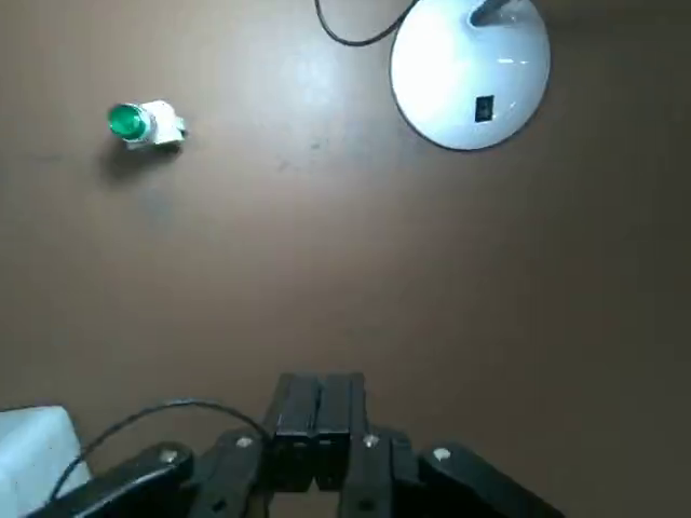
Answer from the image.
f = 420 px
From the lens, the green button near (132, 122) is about 290 mm away.
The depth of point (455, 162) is 387 mm.
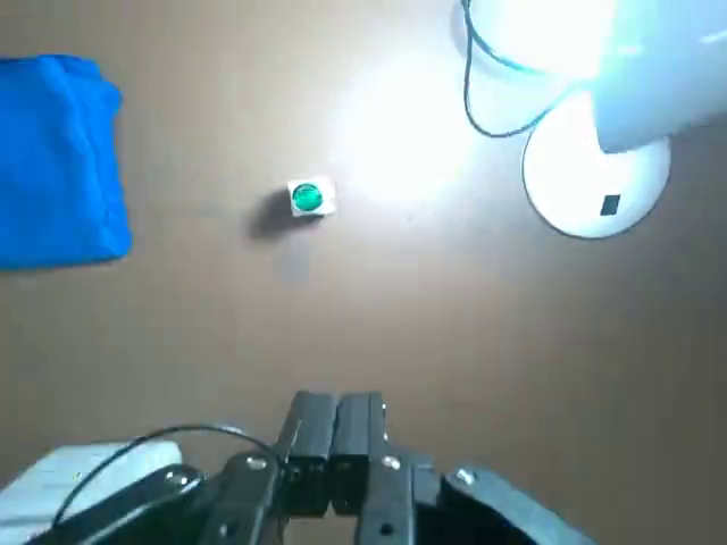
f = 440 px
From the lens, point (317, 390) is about 459 mm away.
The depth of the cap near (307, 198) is 344 mm.
